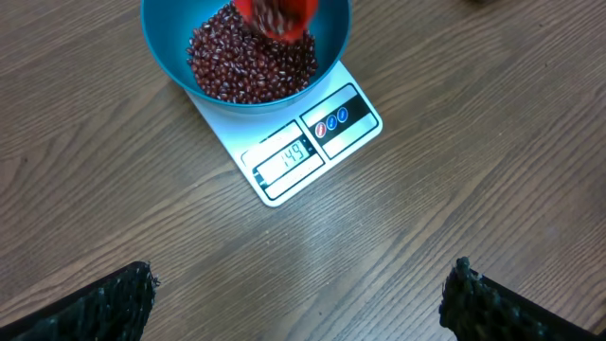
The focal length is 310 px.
claw tip to the scale at (303, 155) distance ... 22.5 centimetres
